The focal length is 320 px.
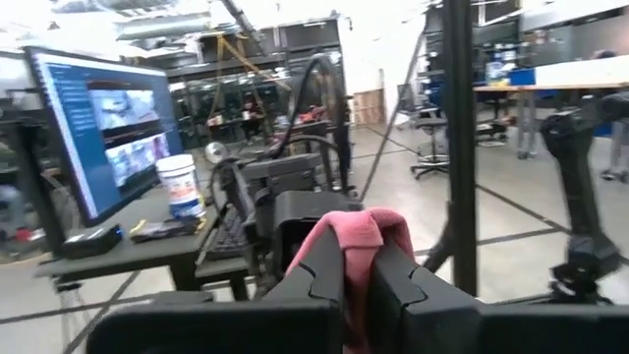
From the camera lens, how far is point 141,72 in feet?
3.81

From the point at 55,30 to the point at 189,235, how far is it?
5.84 meters

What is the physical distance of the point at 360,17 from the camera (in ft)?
19.22

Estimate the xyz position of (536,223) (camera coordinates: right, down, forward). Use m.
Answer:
(1.972, 0.392, 2.838)

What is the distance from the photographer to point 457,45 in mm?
467

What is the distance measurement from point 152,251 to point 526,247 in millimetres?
2700

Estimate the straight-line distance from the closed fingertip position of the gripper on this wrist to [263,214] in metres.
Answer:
0.15

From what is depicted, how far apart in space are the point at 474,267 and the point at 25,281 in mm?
4158

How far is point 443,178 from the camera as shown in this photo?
4483 millimetres

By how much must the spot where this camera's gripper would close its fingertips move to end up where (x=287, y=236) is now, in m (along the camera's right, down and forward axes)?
(-0.028, 0.016, 0.086)

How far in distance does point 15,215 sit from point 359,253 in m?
5.37

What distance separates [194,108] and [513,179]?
500.6 centimetres

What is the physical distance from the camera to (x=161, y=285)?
274.6 centimetres

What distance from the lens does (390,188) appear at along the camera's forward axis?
4.39 meters

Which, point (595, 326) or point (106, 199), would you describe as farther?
point (106, 199)

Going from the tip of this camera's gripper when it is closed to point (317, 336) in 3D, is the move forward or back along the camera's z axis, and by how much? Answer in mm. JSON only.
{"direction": "back", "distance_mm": 74}

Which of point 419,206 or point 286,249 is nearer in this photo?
point 286,249

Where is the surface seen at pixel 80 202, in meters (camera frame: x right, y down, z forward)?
(-0.593, 0.055, 0.788)

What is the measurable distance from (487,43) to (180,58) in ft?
17.46

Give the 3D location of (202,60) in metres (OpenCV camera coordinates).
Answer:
(-2.029, -2.127, 5.630)

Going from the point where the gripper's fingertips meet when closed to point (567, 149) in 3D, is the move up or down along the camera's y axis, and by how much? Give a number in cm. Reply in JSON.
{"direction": "up", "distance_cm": 7.3}

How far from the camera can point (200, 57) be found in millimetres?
5599

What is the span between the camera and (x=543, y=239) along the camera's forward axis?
2.60 metres

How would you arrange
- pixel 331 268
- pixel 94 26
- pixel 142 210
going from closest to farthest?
pixel 331 268
pixel 142 210
pixel 94 26

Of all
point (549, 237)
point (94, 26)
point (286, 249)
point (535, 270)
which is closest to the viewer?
point (286, 249)

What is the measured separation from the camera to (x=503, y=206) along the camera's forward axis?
325.5 centimetres
